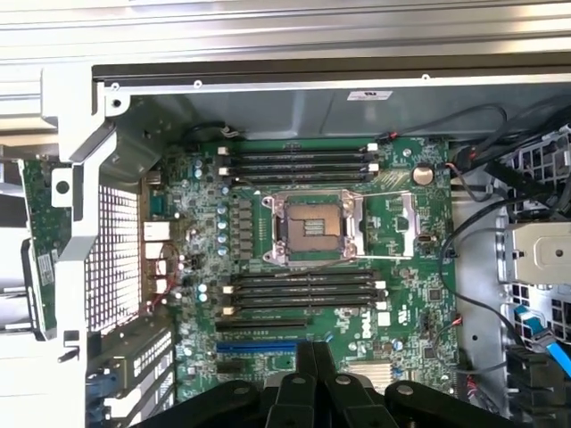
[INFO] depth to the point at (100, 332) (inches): 9.0
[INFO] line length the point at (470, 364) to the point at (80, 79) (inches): 16.8
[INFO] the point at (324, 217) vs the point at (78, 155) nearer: point at (78, 155)
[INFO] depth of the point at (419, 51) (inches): 14.8
